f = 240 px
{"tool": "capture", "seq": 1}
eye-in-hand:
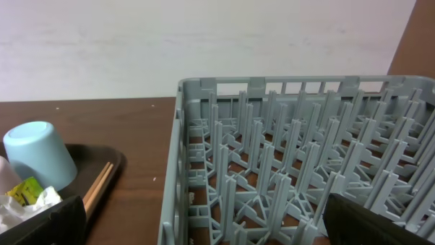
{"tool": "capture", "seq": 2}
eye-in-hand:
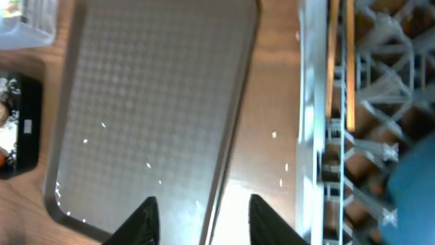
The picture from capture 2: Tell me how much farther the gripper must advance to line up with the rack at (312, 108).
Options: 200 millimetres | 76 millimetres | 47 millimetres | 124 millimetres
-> 124 millimetres
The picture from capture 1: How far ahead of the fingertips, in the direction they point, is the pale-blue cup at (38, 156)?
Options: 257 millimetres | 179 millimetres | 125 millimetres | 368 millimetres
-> 179 millimetres
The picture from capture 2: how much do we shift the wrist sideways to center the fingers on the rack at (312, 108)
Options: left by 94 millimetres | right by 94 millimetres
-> right by 94 millimetres
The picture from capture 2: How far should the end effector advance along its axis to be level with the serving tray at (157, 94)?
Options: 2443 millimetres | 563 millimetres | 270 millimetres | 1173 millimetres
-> 270 millimetres
